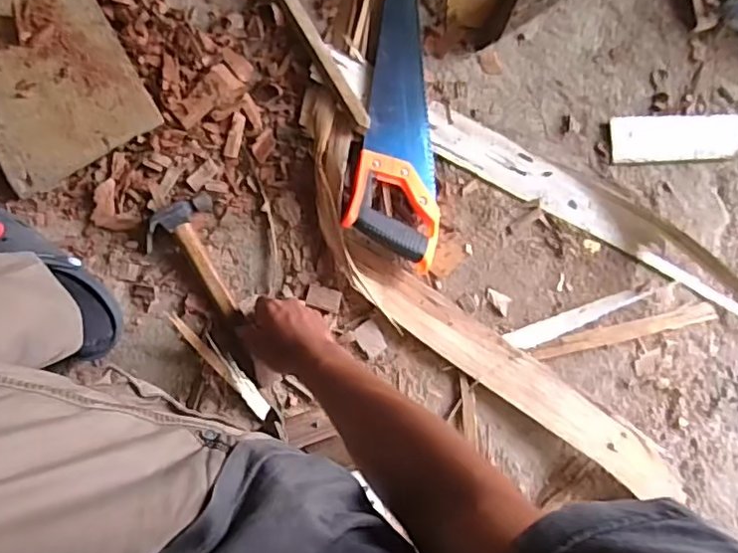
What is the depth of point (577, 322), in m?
0.775
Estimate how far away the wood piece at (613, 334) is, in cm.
80.1
